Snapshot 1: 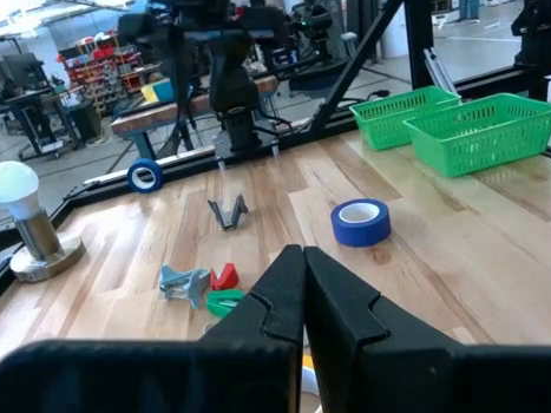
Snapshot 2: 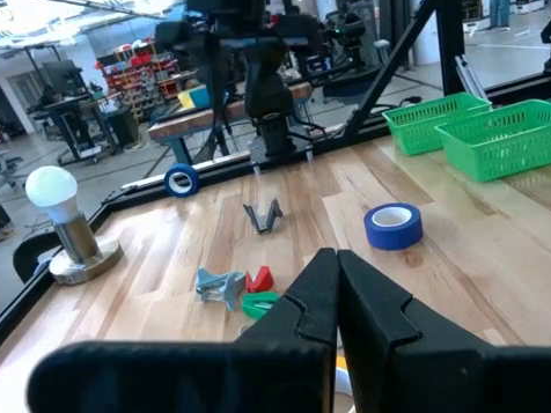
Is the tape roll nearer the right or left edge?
Right.
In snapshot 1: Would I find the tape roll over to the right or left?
Right.
